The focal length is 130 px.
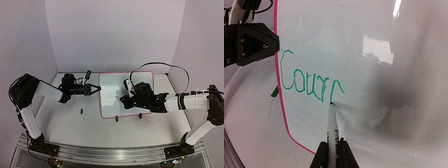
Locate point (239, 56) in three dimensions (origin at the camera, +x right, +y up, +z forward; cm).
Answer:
(-15.1, 4.3, 15.2)

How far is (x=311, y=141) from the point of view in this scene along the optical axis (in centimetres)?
19.3

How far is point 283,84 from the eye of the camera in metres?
0.17

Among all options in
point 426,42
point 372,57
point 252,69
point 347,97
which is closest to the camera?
point 426,42

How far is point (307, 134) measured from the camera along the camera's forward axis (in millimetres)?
188

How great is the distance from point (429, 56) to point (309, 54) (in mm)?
116

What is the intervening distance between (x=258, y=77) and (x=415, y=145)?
49.4cm

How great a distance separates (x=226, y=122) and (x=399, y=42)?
0.56 meters

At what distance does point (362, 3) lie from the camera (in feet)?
0.29

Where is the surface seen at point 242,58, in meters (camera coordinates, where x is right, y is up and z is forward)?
(-0.143, 0.039, 0.154)

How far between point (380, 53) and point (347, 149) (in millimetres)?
79

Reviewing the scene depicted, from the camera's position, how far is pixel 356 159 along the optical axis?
158 mm

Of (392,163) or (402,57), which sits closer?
(402,57)

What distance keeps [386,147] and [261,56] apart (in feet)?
0.67

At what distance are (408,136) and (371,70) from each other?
3.18 inches

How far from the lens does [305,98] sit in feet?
0.52

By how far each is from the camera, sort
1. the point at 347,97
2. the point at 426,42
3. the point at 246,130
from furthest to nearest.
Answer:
the point at 246,130 > the point at 347,97 > the point at 426,42

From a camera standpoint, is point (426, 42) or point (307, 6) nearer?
point (426, 42)

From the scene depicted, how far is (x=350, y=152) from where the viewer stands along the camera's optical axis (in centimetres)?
7.5

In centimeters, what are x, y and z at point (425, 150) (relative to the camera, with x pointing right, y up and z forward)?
(10.3, -7.5, 10.3)

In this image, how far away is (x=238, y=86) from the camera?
41.9 cm

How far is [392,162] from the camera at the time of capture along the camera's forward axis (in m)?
0.13
